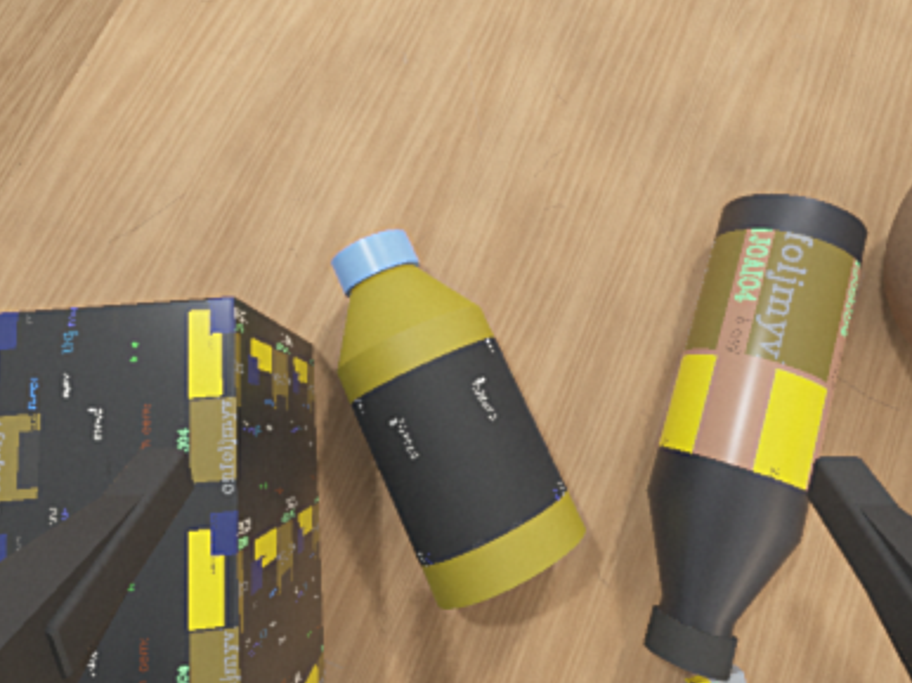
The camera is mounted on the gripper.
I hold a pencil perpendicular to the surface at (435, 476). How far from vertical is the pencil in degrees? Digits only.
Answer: 22
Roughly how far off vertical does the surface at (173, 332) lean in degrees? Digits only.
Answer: 90
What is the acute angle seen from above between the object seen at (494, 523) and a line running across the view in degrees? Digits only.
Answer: 65
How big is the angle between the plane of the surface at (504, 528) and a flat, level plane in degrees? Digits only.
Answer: 5
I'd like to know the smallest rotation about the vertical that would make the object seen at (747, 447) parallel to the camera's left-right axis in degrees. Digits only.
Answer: 71
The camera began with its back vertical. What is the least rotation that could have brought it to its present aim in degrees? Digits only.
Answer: 83
